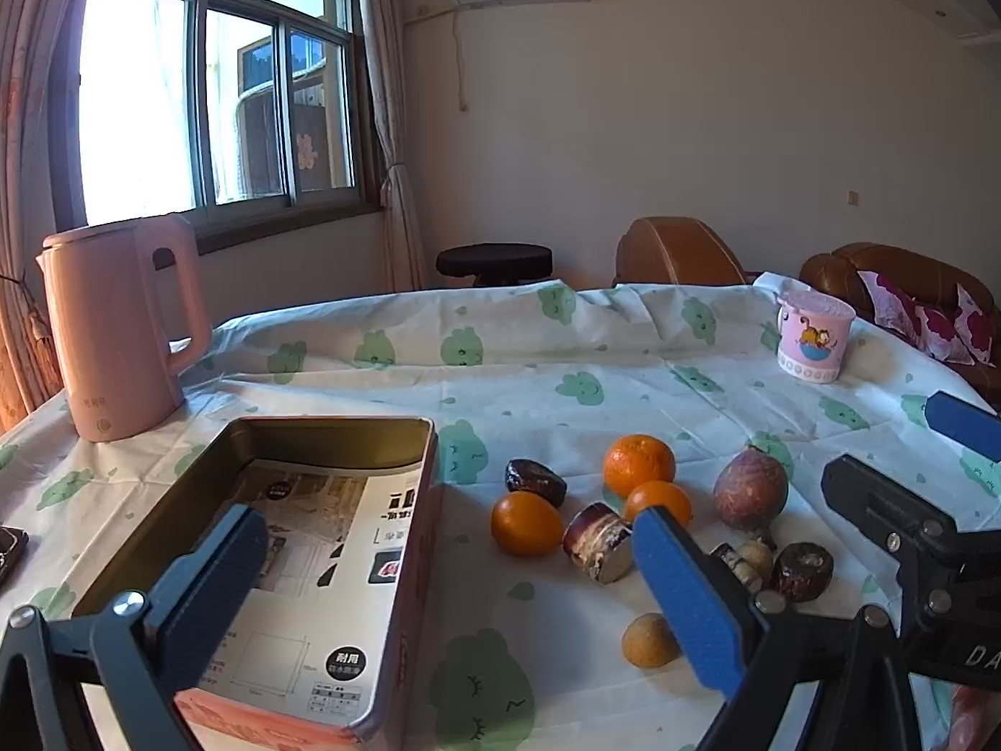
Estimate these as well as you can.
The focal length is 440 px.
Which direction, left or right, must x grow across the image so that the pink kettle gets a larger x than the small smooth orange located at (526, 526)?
Left
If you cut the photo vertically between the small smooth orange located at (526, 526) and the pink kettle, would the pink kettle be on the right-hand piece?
No
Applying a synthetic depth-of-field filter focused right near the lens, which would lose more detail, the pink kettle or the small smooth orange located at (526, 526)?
The pink kettle
